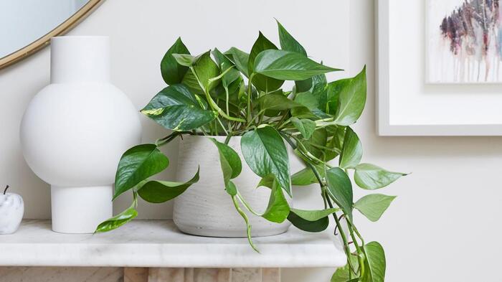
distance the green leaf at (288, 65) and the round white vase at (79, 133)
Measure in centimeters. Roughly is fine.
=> 32 centimeters
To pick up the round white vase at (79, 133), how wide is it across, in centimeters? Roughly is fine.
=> 17 centimeters
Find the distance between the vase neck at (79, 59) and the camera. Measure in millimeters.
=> 1387 millimeters
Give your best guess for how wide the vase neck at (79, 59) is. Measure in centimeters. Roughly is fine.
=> 9 centimeters
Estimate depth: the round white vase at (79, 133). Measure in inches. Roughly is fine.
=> 53 inches
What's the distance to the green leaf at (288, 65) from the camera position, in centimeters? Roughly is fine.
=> 124 centimeters
